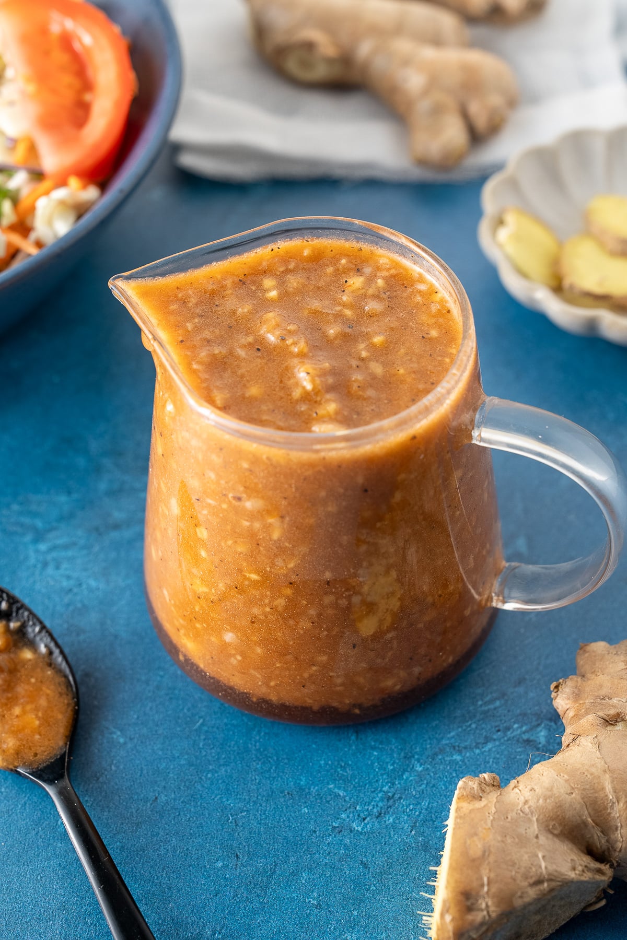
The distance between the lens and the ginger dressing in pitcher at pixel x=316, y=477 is 27.1 centimeters.
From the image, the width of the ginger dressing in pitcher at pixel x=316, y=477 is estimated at 6.8 centimeters.
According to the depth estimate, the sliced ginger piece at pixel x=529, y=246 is 40.4 centimeters from the camera.
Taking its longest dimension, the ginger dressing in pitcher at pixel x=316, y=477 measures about 9.7 centimeters.
